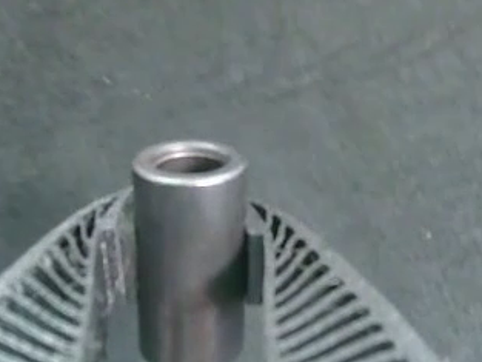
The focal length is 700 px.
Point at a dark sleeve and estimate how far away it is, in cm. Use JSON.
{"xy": [187, 199], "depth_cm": 11.3}
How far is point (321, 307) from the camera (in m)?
0.098
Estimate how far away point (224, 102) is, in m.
0.204
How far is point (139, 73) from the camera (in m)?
0.208
